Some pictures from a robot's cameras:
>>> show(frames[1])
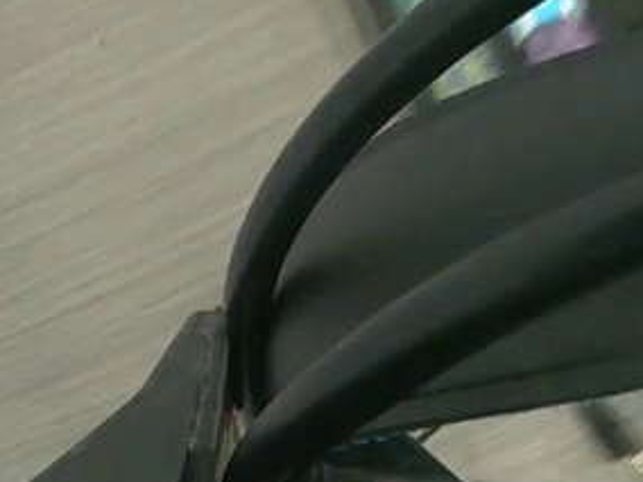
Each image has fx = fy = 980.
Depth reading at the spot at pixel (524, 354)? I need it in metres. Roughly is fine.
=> 0.08 metres
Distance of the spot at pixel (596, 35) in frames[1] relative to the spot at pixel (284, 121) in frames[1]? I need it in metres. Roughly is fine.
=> 0.19 metres
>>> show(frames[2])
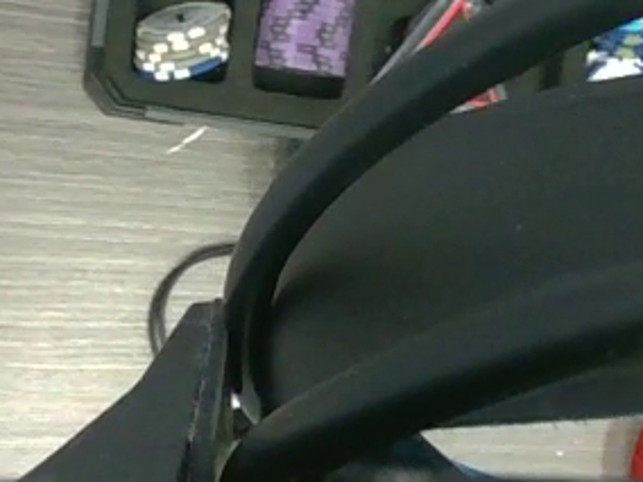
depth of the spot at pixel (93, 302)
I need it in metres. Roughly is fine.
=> 0.46 metres
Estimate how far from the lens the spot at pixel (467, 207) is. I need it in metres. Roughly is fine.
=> 0.10 metres
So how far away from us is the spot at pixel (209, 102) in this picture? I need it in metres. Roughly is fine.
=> 0.41 metres
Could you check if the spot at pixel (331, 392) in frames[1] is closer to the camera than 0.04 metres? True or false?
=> False
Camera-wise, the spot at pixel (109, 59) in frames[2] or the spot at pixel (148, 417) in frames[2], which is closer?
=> The spot at pixel (148, 417) in frames[2]
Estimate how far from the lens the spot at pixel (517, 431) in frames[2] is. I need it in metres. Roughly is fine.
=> 0.53 metres
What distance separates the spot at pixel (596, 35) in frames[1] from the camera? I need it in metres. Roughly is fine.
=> 0.51 metres
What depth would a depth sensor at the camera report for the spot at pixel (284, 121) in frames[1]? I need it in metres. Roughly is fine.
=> 0.60 metres
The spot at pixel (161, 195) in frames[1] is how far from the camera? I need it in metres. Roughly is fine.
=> 0.60 metres
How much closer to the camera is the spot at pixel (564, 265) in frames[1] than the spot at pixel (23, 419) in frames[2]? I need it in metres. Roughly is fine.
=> 0.38 metres
